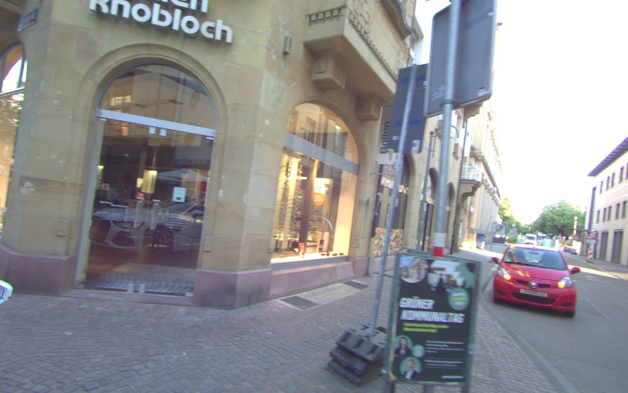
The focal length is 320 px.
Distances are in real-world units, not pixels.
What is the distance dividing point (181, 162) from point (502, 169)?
156 ft

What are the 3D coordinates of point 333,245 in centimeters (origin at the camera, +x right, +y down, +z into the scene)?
(47, 98, 819)

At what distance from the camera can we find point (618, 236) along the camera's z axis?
31924 mm

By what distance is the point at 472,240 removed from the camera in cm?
2586

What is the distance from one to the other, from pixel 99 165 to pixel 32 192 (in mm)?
848

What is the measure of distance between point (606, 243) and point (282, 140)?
46578 millimetres

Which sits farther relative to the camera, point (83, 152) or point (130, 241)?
point (130, 241)

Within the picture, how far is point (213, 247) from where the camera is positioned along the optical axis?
9013 millimetres

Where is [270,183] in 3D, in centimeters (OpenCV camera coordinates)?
(-66, -30, 474)

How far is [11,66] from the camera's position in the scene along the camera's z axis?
6337 millimetres

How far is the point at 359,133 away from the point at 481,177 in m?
14.9

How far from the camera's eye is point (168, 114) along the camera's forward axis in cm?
732

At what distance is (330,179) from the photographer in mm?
8458

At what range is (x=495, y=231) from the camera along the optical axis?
17.8 meters

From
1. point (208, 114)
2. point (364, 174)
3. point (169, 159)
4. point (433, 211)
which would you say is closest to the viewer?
point (208, 114)

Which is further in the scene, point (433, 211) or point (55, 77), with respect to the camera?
point (433, 211)

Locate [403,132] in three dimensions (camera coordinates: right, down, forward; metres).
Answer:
(0.90, -0.71, 3.29)

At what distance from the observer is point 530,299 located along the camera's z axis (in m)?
7.07

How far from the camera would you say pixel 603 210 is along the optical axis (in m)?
38.9

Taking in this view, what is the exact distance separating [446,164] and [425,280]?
281 inches

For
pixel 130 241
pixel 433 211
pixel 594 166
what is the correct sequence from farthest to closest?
pixel 594 166
pixel 433 211
pixel 130 241

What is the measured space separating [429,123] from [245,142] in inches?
94.9

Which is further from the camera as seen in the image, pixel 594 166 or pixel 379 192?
pixel 594 166
